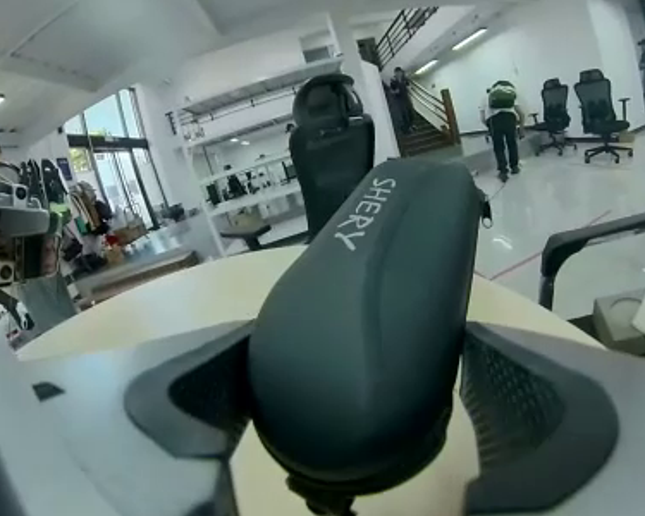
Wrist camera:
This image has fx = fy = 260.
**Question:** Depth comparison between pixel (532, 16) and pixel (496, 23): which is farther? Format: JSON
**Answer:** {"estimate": "pixel (496, 23)"}

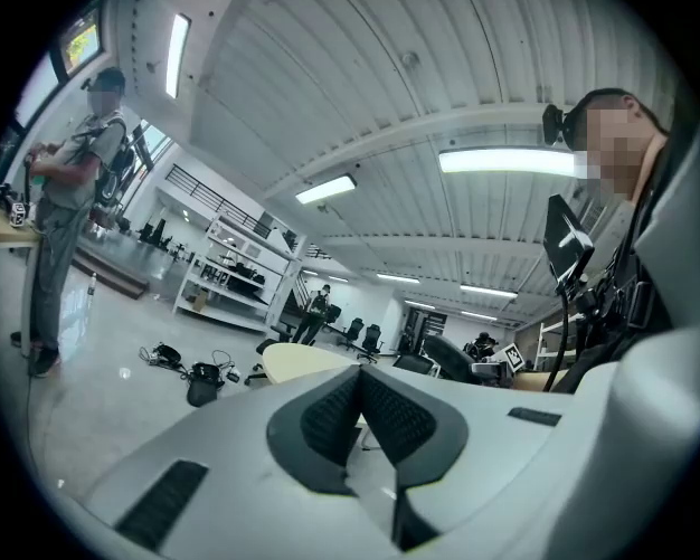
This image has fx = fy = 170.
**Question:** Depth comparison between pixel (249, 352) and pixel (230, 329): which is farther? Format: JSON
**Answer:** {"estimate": "pixel (230, 329)"}

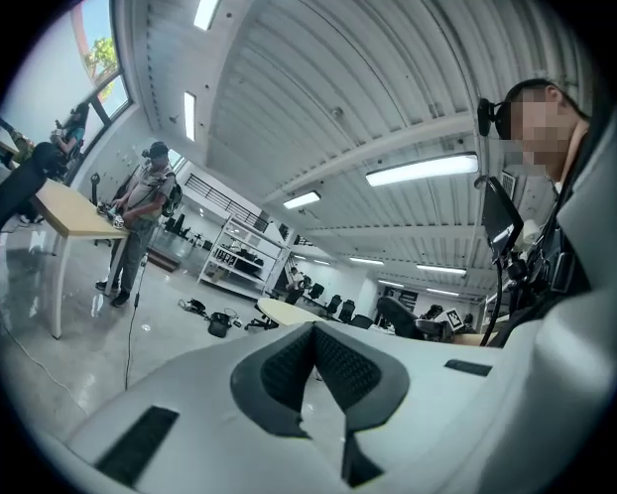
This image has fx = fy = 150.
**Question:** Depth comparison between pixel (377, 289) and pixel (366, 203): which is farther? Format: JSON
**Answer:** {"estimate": "pixel (377, 289)"}

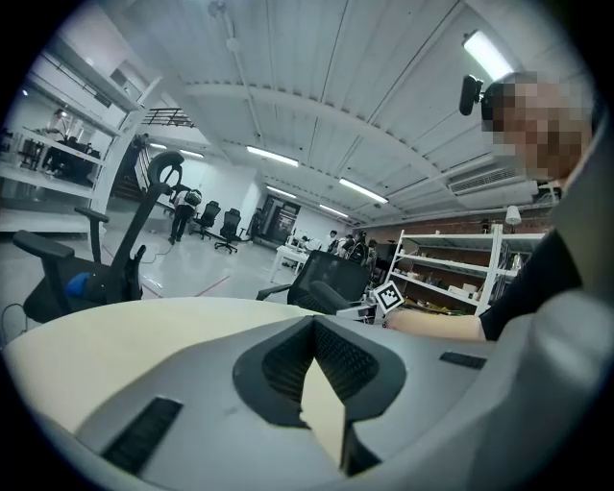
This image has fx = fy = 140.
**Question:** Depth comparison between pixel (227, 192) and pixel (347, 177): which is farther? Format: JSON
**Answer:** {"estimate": "pixel (227, 192)"}

